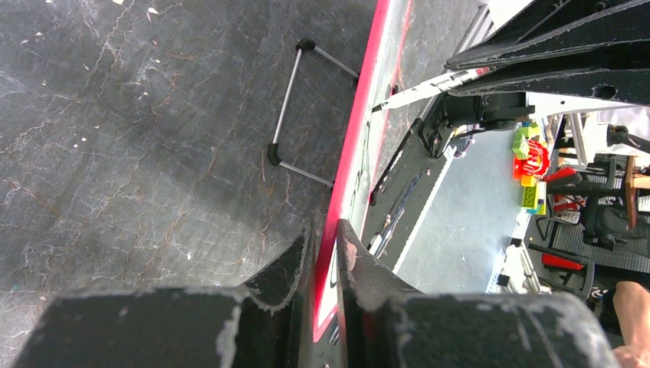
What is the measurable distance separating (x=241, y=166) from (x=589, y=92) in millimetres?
291

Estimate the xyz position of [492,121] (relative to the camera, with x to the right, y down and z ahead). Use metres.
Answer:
(0.260, -0.102, 0.528)

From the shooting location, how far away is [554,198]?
13.497 feet

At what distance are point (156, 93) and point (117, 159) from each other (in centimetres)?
6.6

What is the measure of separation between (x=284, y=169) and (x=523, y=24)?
263mm

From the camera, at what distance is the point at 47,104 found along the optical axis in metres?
0.24

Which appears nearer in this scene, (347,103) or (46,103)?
(46,103)

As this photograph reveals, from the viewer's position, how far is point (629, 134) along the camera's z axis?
1.26m

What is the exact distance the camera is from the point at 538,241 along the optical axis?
3.94m

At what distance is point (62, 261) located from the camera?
0.823 feet

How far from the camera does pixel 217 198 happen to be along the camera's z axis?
331 millimetres

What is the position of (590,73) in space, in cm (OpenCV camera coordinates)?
(13.6, -5.8, 17.2)

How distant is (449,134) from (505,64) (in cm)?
44.6

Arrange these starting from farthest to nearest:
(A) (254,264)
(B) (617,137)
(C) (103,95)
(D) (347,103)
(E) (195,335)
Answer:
(B) (617,137) → (D) (347,103) → (A) (254,264) → (C) (103,95) → (E) (195,335)

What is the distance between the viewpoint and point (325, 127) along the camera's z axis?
42.3cm

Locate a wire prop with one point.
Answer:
[288,95]

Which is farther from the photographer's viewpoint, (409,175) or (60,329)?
(409,175)

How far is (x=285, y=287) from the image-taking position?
0.08 meters
